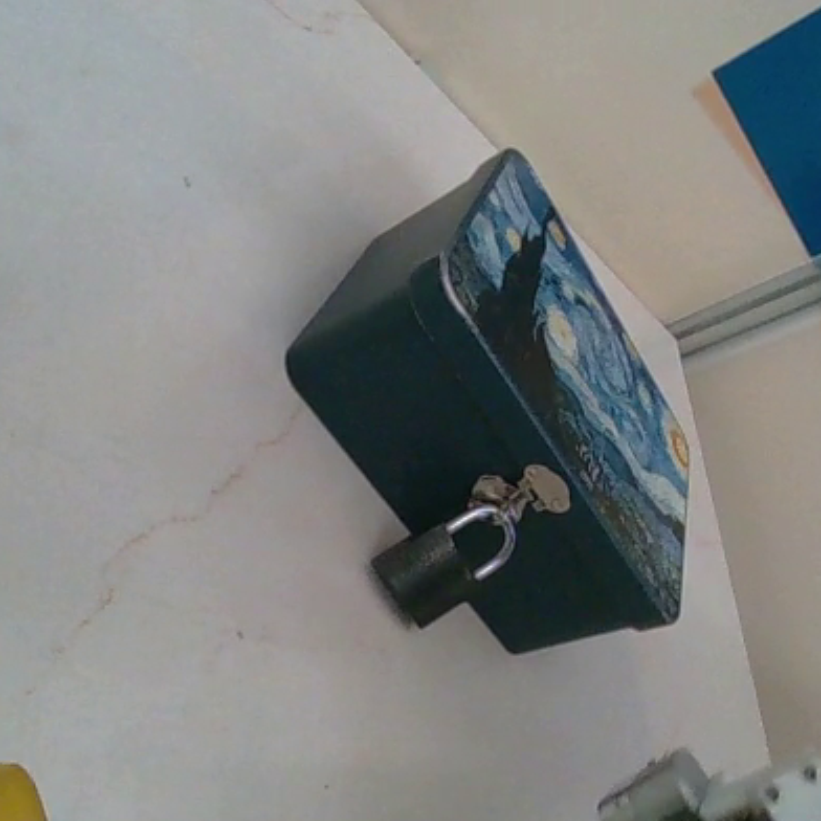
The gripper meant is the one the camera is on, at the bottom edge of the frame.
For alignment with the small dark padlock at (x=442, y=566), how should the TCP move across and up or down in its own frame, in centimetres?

left 0.3, down 8.4

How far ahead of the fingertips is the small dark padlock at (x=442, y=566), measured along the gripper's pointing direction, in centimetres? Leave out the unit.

18.7

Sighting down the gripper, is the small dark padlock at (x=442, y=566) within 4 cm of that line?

Nope

